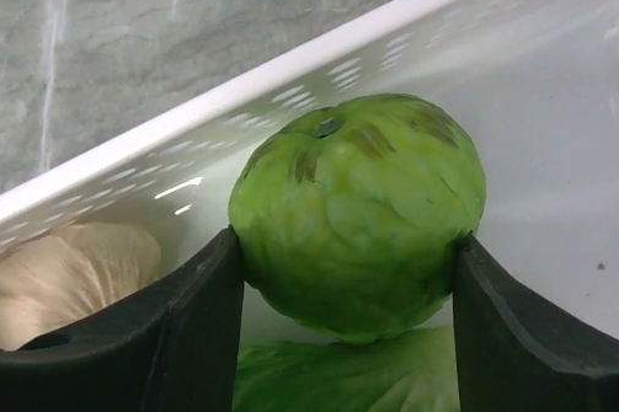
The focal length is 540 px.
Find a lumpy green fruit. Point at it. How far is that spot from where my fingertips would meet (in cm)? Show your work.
Where the fingertips would meet: pixel (351, 244), depth ≈ 14.9 cm
Lumpy green fruit: pixel (357, 201), depth ≈ 12.2 cm
Ahead = object depth - fingertip depth = 12.2 - 14.9 = -2.7 cm
Right of the fingertips ≈ 0.2 cm
Down from the fingertips ≈ -1.3 cm
Total distance = √(ahead² + right² + down²) = √((-2.7)² + 0.2² + (-1.3)²) = 3.0 cm
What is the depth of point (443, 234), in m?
0.128
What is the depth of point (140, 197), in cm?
18.0
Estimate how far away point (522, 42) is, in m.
0.194
